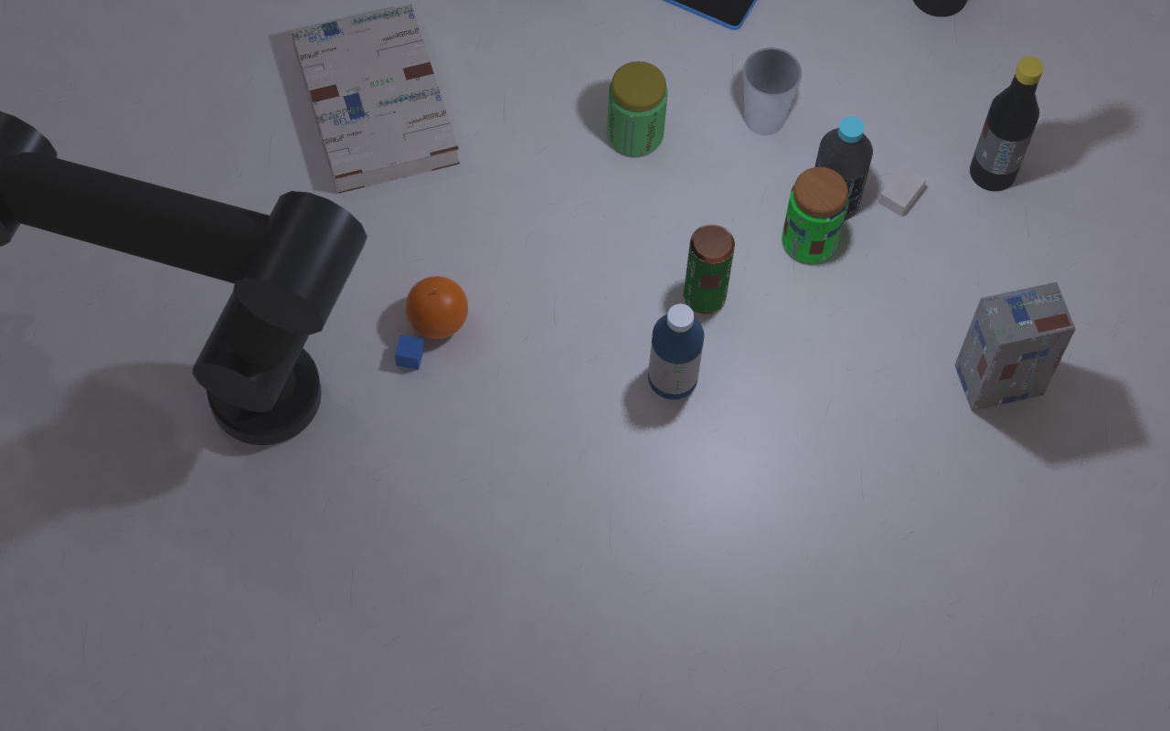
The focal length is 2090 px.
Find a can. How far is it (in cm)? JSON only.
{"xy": [708, 269], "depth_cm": 247.0}
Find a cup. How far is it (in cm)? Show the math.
Location: (769, 89)
Opposite edges: (772, 47), (772, 133)
Size in the image = 133 - 47 = 86 px
Real size ≈ 11.0 cm
Distance = focal length × real size / size in the image = 2090 × 11.0 / 86 = 267.3 cm
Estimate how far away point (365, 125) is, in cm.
264.7
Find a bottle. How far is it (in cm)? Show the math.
Location: (675, 353)
Opposite edges: (651, 349), (701, 354)
Size in the image = √((701 - 651)² + (354 - 349)²) = 50 px
Real size ≈ 5.8 cm
Distance = focal length × real size / size in the image = 2090 × 5.8 / 50 = 242.4 cm
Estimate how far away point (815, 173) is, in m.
2.525
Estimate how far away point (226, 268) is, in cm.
215.5
